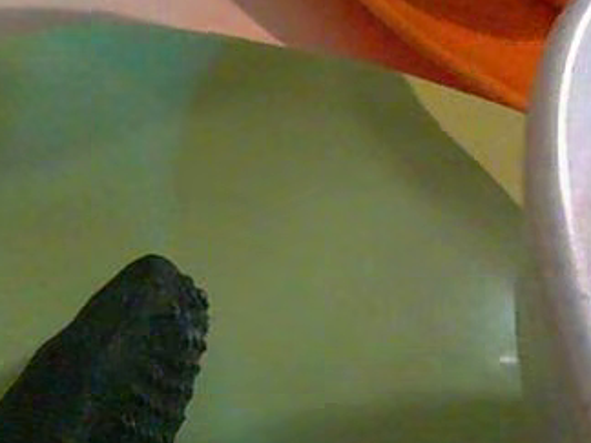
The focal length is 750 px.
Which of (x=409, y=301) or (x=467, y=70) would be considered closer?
(x=409, y=301)

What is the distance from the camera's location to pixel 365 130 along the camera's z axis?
0.15 meters

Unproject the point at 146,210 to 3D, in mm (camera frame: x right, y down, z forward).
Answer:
(-25, -2, 127)

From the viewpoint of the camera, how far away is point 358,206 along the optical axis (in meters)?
0.14

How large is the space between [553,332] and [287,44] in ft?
0.43

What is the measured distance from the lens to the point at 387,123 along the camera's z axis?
15.8 centimetres

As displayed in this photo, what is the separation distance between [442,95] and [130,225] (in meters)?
0.08

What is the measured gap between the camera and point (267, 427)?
0.344ft

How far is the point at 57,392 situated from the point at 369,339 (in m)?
0.06

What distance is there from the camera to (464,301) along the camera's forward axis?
133mm

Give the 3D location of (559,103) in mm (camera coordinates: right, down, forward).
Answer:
(28, -13, 79)

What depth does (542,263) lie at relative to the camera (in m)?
0.07

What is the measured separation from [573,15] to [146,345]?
0.203 feet

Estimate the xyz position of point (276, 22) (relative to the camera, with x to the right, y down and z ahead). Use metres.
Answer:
(-0.005, -0.051, 0.192)

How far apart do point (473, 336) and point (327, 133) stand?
5.1 cm

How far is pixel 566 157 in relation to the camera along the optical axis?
3.01 inches

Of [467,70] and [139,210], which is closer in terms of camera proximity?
[139,210]

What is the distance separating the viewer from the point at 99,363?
7.3cm

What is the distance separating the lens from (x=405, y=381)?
0.12 metres
